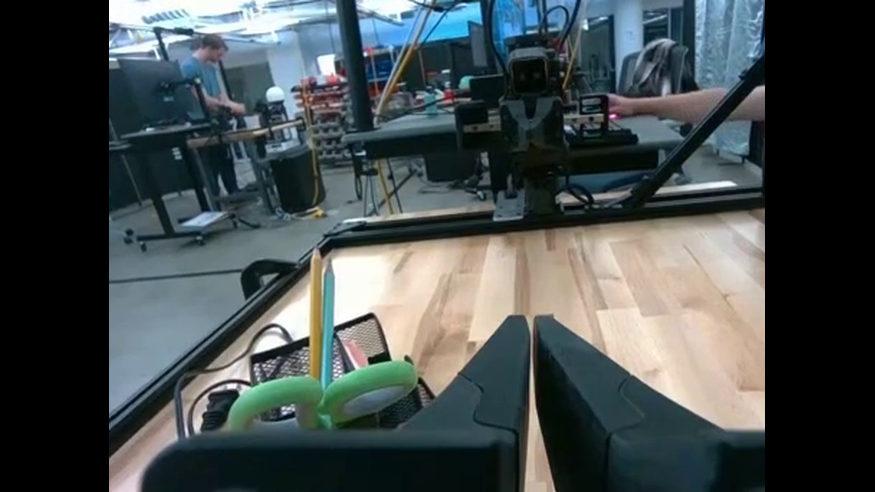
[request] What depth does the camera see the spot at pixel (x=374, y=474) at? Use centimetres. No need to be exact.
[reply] 4 centimetres
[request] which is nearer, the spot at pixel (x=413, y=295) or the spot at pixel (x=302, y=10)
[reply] the spot at pixel (x=413, y=295)
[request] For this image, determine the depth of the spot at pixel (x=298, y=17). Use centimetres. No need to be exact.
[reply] 458 centimetres
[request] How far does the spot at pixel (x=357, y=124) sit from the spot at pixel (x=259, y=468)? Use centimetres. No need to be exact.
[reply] 123 centimetres
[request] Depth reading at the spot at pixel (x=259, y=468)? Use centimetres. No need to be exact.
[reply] 4 centimetres
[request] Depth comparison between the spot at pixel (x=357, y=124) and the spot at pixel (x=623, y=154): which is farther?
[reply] the spot at pixel (x=357, y=124)
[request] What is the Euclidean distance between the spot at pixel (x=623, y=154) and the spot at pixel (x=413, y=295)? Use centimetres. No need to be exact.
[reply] 68 centimetres
